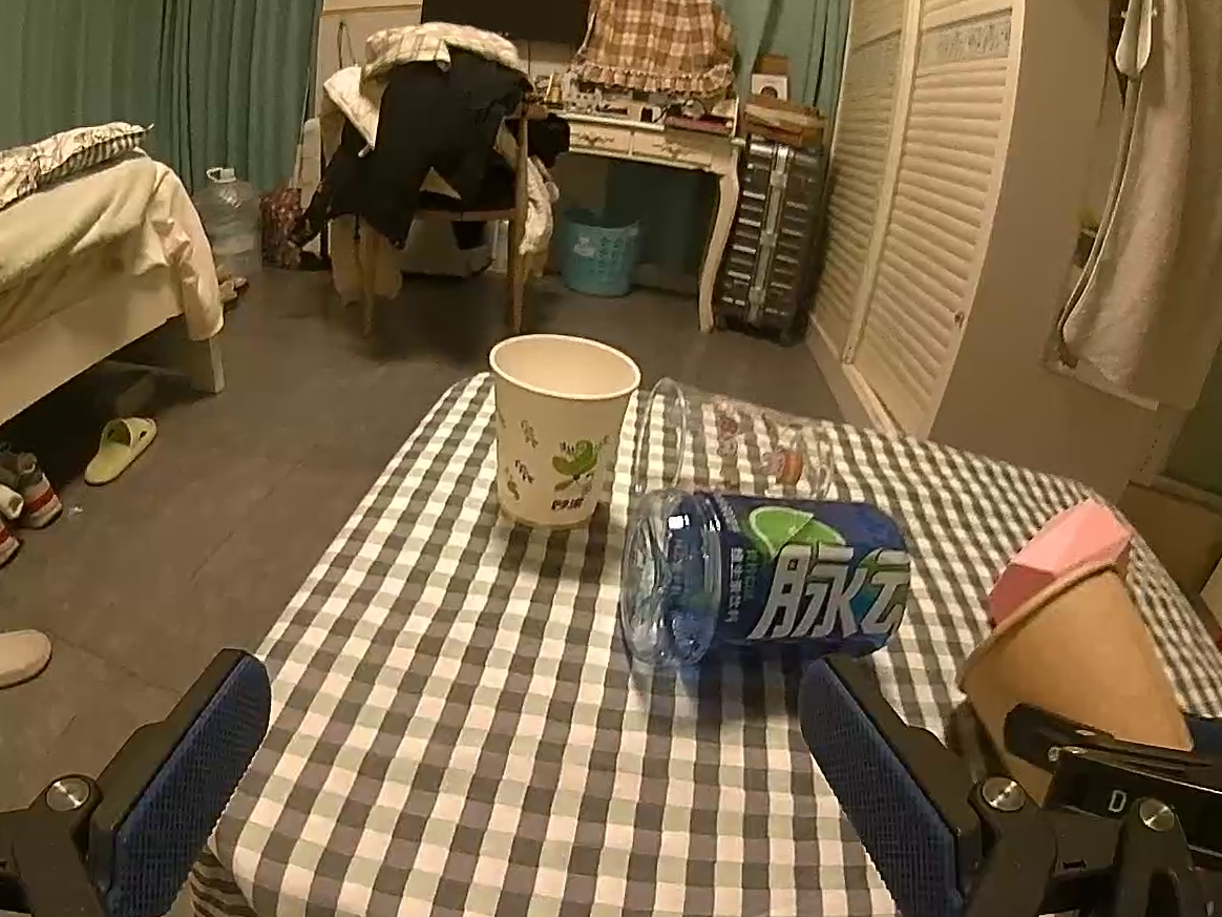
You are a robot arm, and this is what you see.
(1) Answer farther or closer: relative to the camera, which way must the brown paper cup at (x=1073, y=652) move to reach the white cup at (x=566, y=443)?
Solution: farther
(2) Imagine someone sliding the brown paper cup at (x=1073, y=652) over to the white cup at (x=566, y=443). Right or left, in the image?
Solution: left
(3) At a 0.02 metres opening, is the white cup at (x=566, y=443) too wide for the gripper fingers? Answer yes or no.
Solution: Yes.
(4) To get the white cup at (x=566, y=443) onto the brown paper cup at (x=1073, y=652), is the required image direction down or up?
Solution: down
